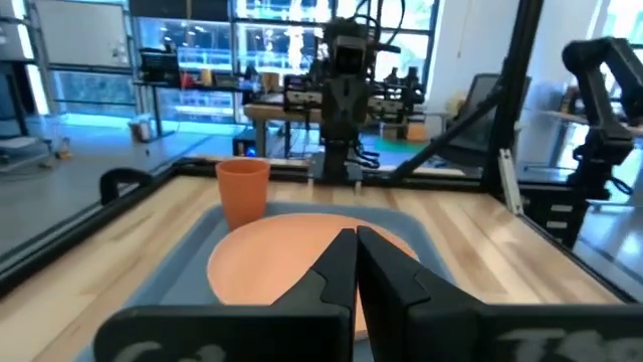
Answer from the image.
**Grasp planning: width of the cup near (242, 194) in mm? Number only.**
69

